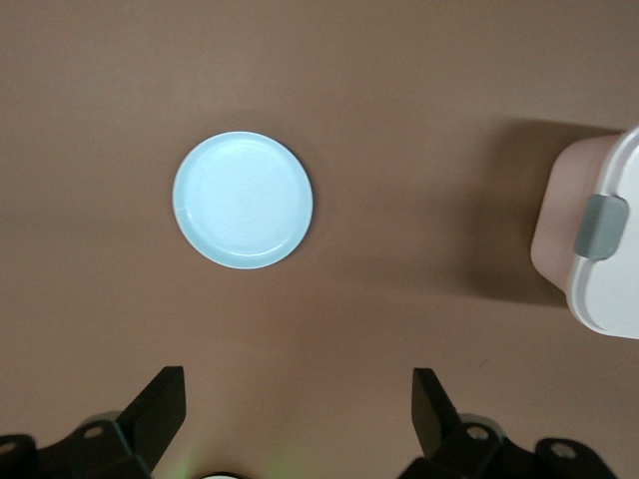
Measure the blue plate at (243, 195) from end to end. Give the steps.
True span: about 18.6 cm
Endpoints: (173, 200), (312, 200)
Apparent span = 312 - 173 = 139 px
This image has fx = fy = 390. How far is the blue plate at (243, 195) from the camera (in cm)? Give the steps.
Distance = focal length * true span / apparent span = 390 * 18.6 / 139 = 52.2 cm
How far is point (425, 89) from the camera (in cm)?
49.9
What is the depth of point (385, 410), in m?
0.625
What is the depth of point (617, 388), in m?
0.612
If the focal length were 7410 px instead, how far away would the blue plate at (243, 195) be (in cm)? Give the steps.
Distance = focal length * true span / apparent span = 7410 * 18.6 / 139 = 991.6 cm
